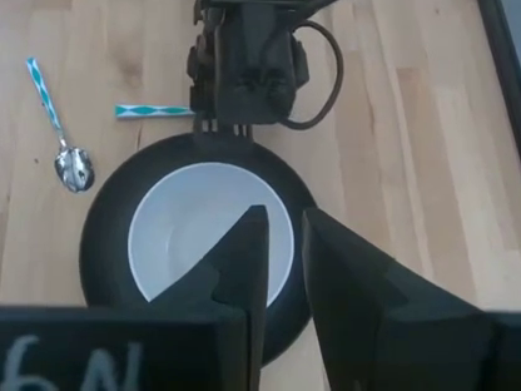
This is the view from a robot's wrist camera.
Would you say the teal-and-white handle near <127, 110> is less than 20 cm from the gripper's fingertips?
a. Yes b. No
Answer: b.
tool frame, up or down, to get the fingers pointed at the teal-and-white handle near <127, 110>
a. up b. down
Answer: b.
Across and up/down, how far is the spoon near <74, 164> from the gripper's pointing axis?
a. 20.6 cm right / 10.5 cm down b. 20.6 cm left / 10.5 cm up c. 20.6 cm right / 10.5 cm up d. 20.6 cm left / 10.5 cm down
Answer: d.
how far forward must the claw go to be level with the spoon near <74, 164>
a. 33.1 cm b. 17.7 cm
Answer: a.
